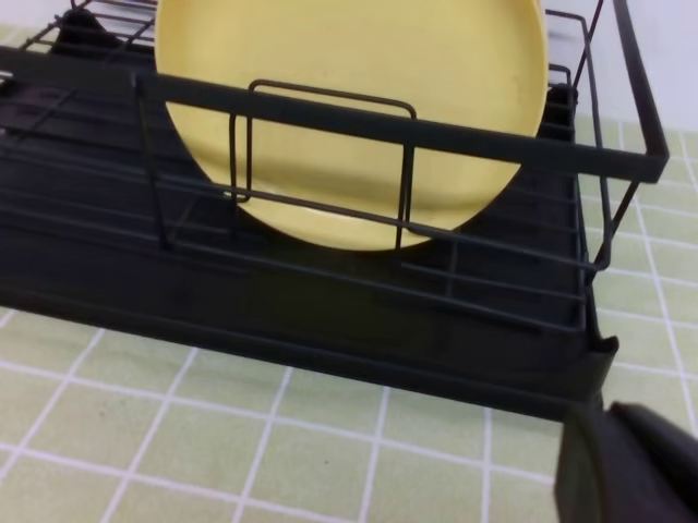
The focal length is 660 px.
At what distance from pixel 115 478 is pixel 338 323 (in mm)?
128

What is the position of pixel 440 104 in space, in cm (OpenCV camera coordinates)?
(5.4, -9.2, 34.7)

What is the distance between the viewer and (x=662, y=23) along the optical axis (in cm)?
49.7

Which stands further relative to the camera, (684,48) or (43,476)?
(684,48)

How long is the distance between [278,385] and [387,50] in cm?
18.0

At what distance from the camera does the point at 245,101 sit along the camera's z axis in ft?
0.922

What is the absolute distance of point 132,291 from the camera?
0.356m

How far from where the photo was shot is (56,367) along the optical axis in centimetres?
32.7

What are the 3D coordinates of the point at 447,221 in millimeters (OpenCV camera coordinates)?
(61, -33, 369)

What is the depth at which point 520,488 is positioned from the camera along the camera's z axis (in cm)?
30.5

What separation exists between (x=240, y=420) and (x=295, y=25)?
0.201 meters

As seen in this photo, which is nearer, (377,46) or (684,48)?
(377,46)

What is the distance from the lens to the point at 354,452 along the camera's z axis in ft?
1.017

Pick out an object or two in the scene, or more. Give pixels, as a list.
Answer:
- plate [351,49]

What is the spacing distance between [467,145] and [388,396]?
0.429 feet

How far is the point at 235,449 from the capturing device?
30.3 centimetres

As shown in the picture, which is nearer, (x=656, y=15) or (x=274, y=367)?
(x=274, y=367)

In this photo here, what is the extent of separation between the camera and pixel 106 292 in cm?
35.4
